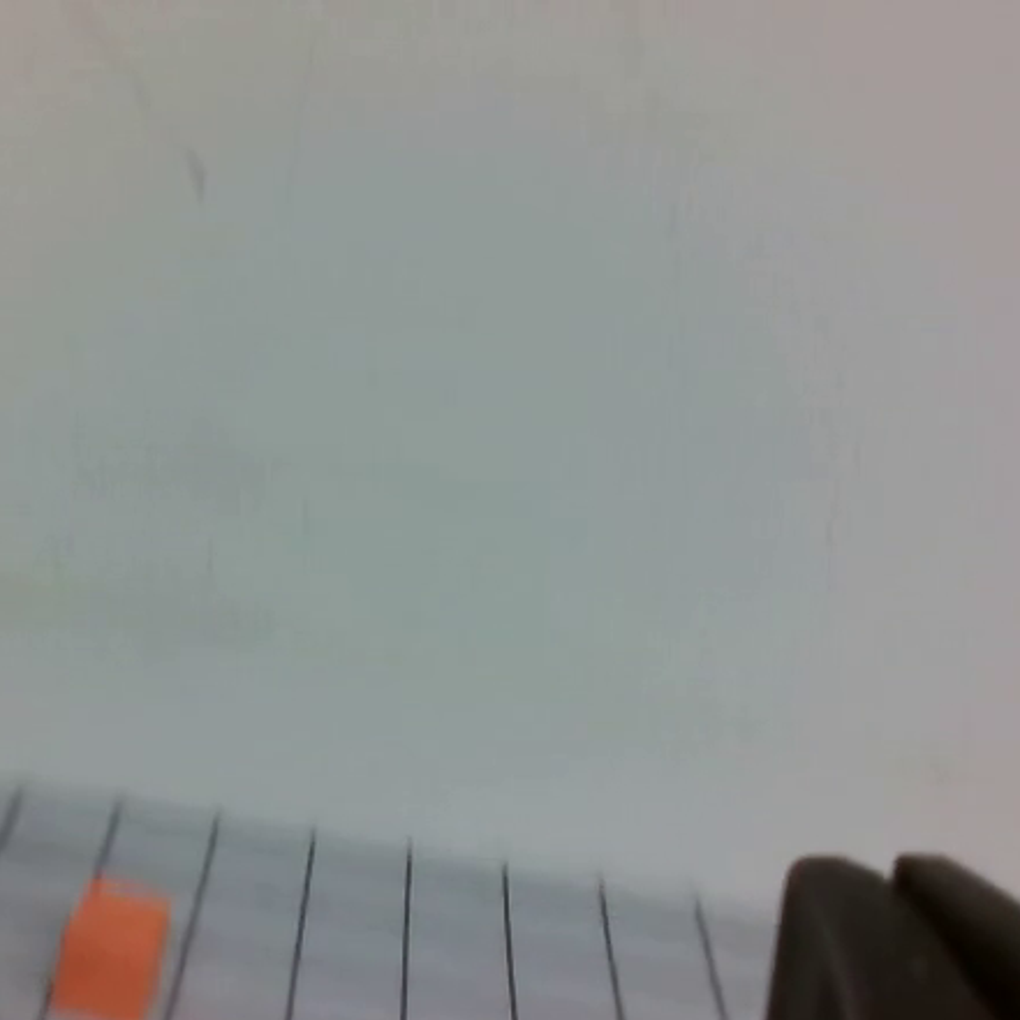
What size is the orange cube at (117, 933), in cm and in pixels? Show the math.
Physical span ≈ 5.1 cm
Edge pixels: (93, 1017), (131, 888)
Apparent span = √((131 - 93)² + (1017 - 888)²) = 134 px
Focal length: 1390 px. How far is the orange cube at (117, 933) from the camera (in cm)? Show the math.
Distance from the camera = focal length × physical span / apparent span = 1390 × 5.1 / 134 = 52.9 cm
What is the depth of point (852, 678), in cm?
64.9
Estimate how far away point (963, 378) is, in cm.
59.0
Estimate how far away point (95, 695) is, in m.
0.67
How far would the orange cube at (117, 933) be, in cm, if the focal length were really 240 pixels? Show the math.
Distance from the camera = focal length × physical span / apparent span = 240 × 5.1 / 134 = 9.1 cm
